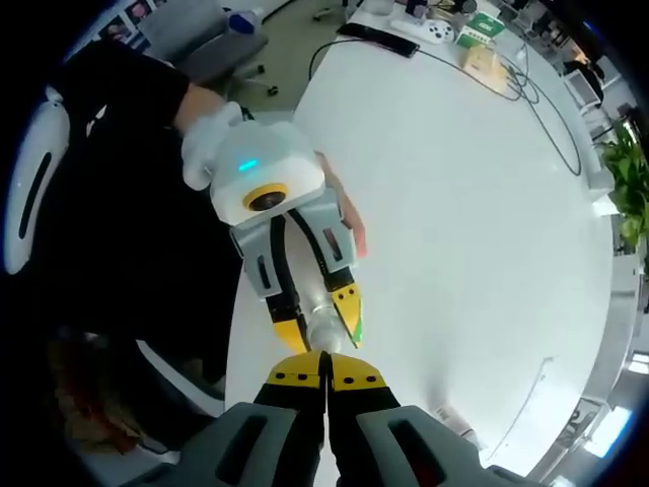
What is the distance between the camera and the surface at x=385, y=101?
I'd estimate 252 millimeters.
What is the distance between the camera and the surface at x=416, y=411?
I'd estimate 53 millimeters.
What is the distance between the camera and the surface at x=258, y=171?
I'd estimate 99 millimeters.
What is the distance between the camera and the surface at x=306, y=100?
I'd estimate 247 millimeters.
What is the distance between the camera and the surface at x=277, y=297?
I'd estimate 162 millimeters.
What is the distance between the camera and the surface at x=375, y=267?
I'd estimate 233 millimeters.
